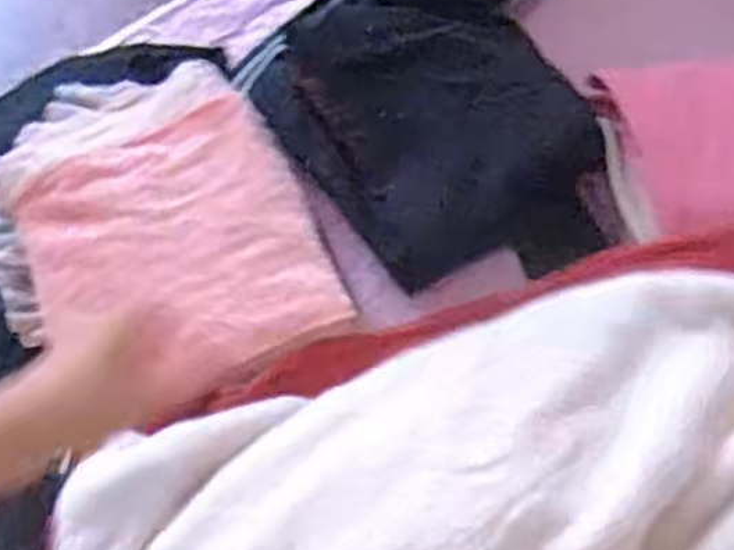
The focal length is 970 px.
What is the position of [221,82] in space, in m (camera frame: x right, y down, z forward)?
(-0.145, -0.194, 0.984)

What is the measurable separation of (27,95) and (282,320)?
0.408 metres

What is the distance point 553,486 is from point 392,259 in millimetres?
304

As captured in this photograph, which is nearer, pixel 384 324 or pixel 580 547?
pixel 580 547

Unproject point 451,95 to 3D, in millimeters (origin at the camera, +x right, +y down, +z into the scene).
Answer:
(82, -175, 937)

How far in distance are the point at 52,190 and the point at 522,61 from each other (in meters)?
0.461

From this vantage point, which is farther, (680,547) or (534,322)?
(534,322)

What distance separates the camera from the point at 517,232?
3.118ft

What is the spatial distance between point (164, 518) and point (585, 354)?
0.348m

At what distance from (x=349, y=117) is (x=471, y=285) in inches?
8.02

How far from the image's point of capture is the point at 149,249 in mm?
876

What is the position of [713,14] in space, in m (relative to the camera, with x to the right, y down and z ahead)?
(0.407, -0.305, 1.103)

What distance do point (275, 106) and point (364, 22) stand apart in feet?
0.409

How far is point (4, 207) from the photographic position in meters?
0.934

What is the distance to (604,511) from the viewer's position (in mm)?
691

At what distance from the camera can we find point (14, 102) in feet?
3.369

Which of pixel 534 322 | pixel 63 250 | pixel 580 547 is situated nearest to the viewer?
pixel 580 547

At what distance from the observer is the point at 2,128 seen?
0.990 meters

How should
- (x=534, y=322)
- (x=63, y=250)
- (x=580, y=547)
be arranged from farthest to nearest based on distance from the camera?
(x=63, y=250), (x=534, y=322), (x=580, y=547)

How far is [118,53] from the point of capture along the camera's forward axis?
1.049 m

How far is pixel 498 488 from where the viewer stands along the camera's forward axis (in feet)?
2.308

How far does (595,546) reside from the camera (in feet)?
2.242
